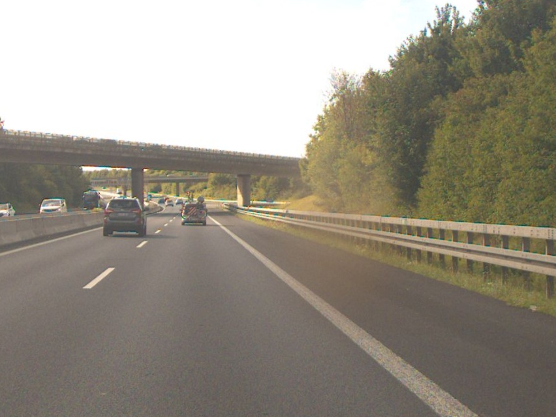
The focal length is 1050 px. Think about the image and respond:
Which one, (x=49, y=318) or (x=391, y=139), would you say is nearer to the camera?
(x=49, y=318)

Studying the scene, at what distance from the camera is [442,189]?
40.4 m

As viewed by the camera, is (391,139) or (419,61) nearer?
(391,139)

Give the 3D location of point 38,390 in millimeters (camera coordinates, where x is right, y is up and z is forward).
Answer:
(-2004, -1449, 8708)

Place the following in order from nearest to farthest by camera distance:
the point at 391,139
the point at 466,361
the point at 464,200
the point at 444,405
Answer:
the point at 444,405 < the point at 466,361 < the point at 464,200 < the point at 391,139

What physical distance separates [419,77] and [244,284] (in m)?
26.4

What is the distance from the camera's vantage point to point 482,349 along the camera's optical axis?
11620mm

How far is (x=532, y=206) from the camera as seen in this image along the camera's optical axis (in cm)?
2969

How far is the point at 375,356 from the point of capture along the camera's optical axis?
35.5 feet

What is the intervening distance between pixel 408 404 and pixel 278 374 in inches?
64.3

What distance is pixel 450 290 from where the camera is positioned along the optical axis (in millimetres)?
19415

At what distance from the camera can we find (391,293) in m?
18.9

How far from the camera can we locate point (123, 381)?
30.1ft

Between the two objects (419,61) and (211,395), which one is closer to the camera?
(211,395)

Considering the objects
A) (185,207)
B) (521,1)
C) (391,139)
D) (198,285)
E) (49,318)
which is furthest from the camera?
(185,207)

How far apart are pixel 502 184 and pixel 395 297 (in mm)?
15285

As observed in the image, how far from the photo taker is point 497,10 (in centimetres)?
4097

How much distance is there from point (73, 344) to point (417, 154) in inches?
1353

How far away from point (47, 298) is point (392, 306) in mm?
5492

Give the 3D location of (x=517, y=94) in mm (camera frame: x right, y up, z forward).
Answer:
(7362, 3351, 32933)

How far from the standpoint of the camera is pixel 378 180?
5372cm

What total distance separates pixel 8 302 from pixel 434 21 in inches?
1553

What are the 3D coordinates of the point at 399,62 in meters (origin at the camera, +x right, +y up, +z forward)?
(5.98, 6.94, 52.72)
